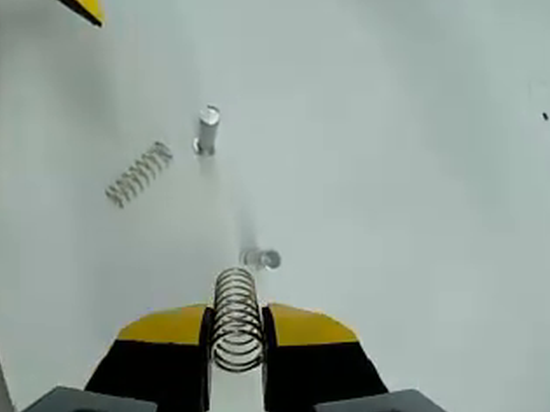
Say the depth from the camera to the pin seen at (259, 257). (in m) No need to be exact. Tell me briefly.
0.20 m.

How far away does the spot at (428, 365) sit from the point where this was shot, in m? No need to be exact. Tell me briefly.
It's about 0.27 m away.

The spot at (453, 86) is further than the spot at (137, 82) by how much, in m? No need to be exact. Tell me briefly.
0.07 m more distance.

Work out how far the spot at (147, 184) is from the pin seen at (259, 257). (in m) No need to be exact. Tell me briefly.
roughly 0.10 m

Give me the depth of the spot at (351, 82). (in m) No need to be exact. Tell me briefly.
Close to 0.30 m.

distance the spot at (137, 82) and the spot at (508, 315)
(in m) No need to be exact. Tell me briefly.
approx 0.39 m

